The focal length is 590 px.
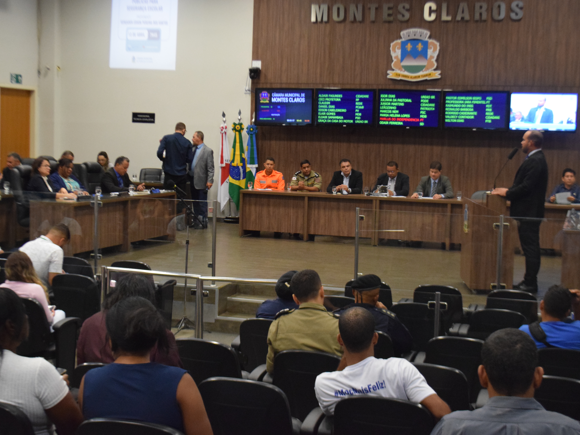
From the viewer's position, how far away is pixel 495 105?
9094 millimetres

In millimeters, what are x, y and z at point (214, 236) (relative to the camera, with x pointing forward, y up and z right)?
(6026, -195, -772)

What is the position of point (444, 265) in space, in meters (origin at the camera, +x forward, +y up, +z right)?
(5.50, -0.45, 1.43)

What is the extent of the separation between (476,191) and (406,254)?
452 cm

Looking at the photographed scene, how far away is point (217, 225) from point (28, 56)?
208 inches

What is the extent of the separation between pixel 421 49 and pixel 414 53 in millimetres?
113

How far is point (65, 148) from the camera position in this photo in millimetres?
11756

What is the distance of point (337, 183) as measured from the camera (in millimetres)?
9037

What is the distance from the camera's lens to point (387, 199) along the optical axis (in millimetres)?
8237

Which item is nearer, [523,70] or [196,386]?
[196,386]

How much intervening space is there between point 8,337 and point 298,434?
1105mm

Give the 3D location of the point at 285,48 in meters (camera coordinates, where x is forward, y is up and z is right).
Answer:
(10.32, 2.95, -0.08)

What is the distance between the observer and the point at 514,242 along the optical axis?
5.09 metres

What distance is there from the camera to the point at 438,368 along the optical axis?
2.50 metres

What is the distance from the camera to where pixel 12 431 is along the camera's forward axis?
1.82 metres

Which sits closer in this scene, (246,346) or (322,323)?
(322,323)

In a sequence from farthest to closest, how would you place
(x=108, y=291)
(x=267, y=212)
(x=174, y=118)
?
1. (x=174, y=118)
2. (x=267, y=212)
3. (x=108, y=291)

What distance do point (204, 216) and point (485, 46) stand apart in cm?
593

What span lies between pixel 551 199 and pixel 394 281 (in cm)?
382

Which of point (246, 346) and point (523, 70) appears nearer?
point (246, 346)

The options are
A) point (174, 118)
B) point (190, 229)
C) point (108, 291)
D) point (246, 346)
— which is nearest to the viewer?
point (246, 346)

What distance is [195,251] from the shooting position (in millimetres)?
6063

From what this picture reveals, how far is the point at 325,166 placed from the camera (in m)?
10.3
